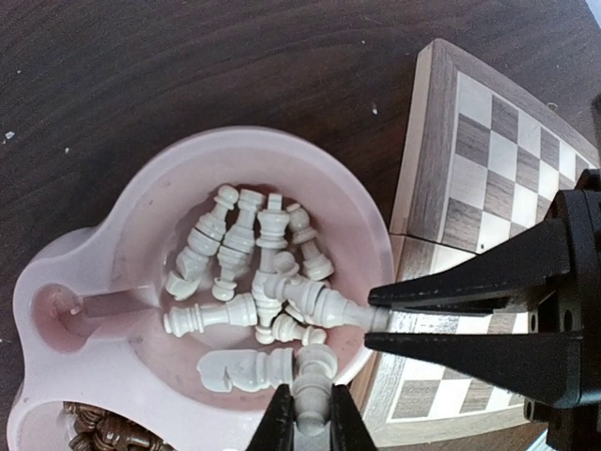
What is the distance between the camera and point (438,382)?
[1] 36 cm
[2] 19 cm
[2]

Note to self: check how much farther point (535,44) is from the camera than point (527,139).
[1] 2 cm
[2] 1 cm
[3] 4 cm
[3]

Which is farther out, point (408,69) or point (161,295)?
[1] point (408,69)
[2] point (161,295)
[1]

depth of point (374,432) relative to point (314,351), how much more
[1] 30 cm
[2] 65 cm
[3] 6 cm
[4] 14 cm
[3]

Quick check: how far is point (314,351) from point (535,44)?
[1] 68 cm
[2] 37 cm
[3] 127 cm
[2]

